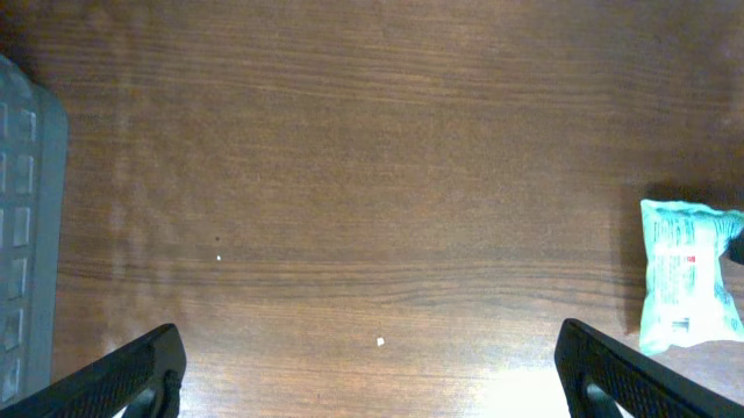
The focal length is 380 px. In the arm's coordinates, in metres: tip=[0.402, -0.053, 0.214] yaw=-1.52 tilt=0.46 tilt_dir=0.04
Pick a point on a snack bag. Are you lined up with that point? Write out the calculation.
Snack bag: at (691, 315)
Spot straight below the gripper: (370, 250)
Offset right in the image ≈ 0.252 m
Offset up in the image ≈ -0.046 m
Image right, in the arm's axes = (cos(yaw), sin(yaw)) = (cos(-1.52), sin(-1.52)) = (0.051, -0.999)
Image up, in the arm's axes = (-sin(yaw), cos(yaw)) = (0.999, 0.051)
Move = offset right × image right + offset up × image up = 0.252 × (0.051, -0.999) + (-0.046) × (0.999, 0.051) = (-0.033, -0.254) m
Target = tip + move = (0.402, -0.053) + (-0.033, -0.254) = (0.369, -0.307) m
Length of the move = √((-0.033)² + (-0.254)²) = 0.256 m
Lined up (within 0.02 m)? 0.256 ≥ 0.02, so no
